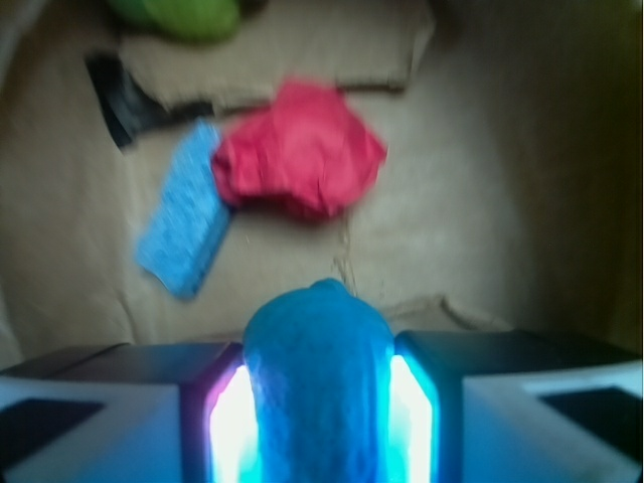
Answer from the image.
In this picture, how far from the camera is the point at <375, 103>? About 155 mm from the camera.
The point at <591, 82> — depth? Roughly 107 mm from the viewpoint.
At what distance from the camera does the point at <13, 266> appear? 109 mm from the camera.
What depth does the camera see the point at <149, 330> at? It's about 154 mm away.
